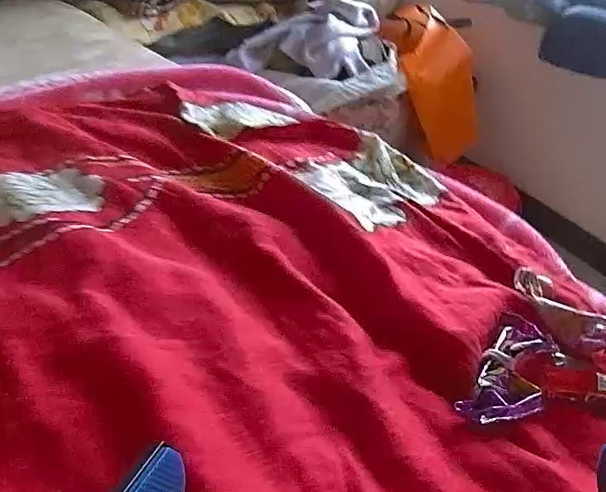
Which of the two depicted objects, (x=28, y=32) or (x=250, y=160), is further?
(x=28, y=32)

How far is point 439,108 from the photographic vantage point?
141.0 cm

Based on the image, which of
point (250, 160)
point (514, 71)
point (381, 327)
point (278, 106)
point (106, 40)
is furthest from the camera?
point (514, 71)

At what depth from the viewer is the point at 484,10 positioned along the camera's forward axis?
1487mm

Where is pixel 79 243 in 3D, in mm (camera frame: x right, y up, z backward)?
(-139, 5, -294)

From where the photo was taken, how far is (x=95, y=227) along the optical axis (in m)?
0.31

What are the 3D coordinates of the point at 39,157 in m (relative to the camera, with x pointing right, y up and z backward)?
(-0.233, 0.082, -0.400)

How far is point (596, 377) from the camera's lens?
10.31 inches

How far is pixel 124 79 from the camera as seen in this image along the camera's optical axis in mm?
572

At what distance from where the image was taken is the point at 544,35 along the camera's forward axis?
135.5 cm

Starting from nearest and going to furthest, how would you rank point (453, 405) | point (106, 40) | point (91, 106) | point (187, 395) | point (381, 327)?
point (187, 395), point (453, 405), point (381, 327), point (91, 106), point (106, 40)

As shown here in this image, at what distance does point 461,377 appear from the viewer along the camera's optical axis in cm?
26.2

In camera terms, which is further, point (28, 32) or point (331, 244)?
point (28, 32)

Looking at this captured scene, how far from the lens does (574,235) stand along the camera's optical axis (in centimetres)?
148.9

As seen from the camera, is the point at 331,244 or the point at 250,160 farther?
the point at 250,160

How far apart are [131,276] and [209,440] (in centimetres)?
12.2

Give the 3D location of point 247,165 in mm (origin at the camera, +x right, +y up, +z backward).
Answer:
(-45, 65, -406)

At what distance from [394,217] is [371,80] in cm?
102.6

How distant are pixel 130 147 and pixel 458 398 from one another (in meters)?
0.35

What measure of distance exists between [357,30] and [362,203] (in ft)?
3.73

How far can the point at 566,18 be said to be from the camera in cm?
127.1

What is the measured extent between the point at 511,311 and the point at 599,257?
4.572 ft

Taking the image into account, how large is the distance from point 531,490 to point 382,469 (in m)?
0.08
